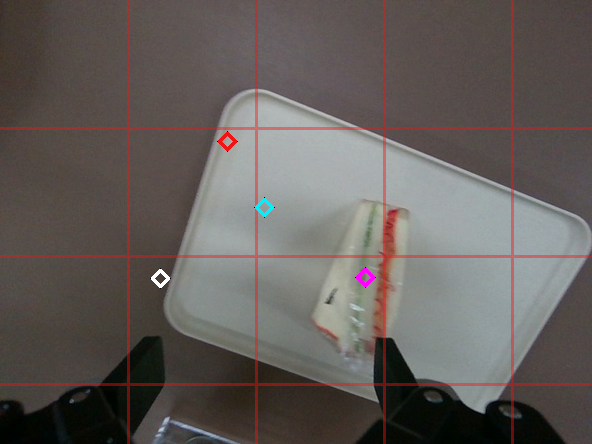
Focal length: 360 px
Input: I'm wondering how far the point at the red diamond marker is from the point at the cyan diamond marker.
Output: I'd say 7.3cm.
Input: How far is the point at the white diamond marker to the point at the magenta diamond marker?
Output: About 21.8cm apart.
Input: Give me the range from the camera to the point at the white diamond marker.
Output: The camera is 38.4cm from the point at the white diamond marker.
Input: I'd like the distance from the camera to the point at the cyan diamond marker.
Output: Around 35.9cm.
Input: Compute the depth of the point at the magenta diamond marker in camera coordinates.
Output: It's about 31.6cm away.
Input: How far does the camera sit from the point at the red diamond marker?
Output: About 34.4cm from the camera.
